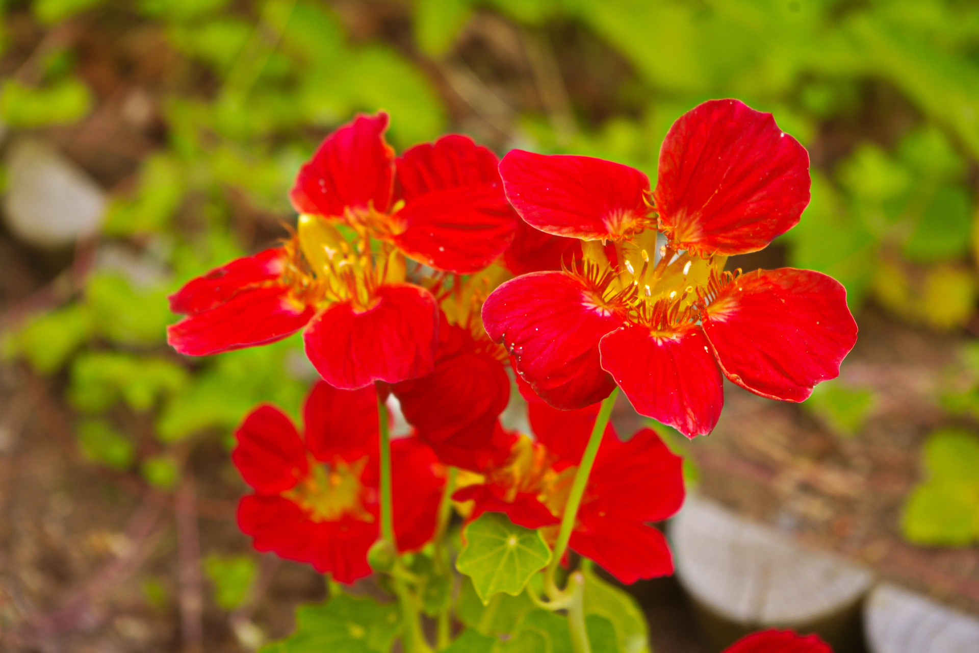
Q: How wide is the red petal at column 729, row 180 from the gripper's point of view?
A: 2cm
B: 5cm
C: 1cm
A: A
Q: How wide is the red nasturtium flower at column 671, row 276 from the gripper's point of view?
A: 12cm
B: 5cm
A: B
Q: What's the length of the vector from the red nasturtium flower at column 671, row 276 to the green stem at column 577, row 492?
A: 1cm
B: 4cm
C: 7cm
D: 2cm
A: B
